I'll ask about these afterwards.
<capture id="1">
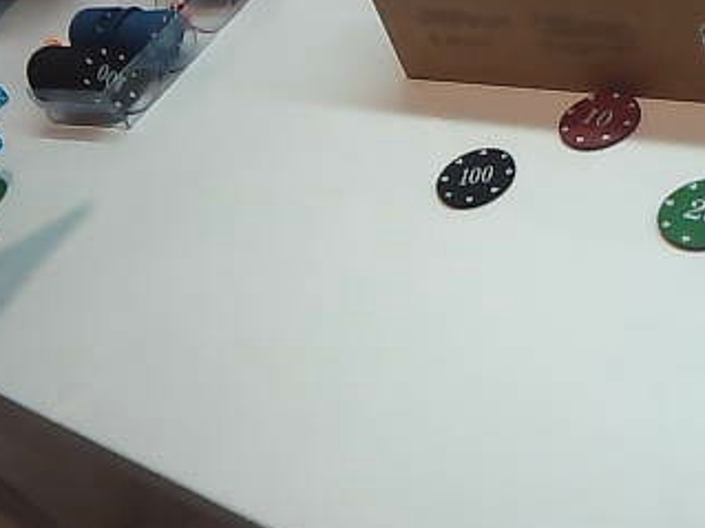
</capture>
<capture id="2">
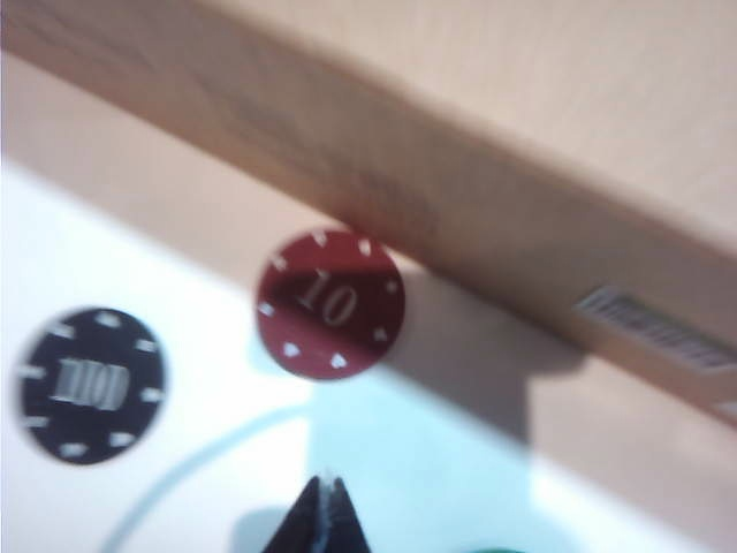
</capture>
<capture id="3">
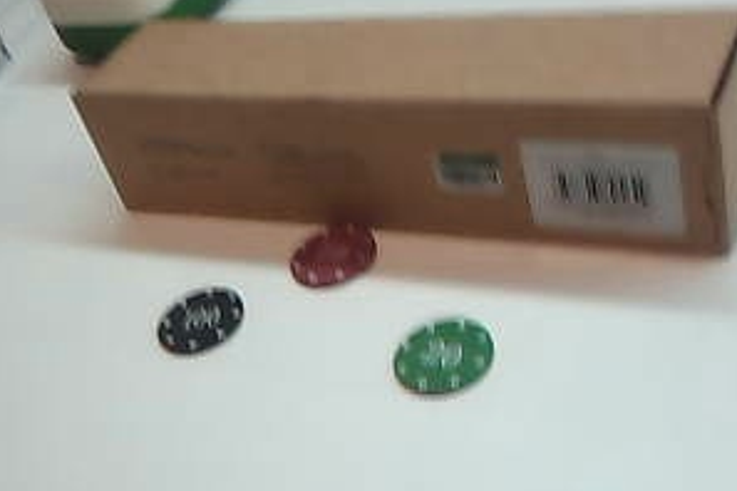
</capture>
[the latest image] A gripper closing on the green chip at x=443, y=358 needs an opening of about 0.039 m.
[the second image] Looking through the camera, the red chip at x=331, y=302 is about 0.132 m away.
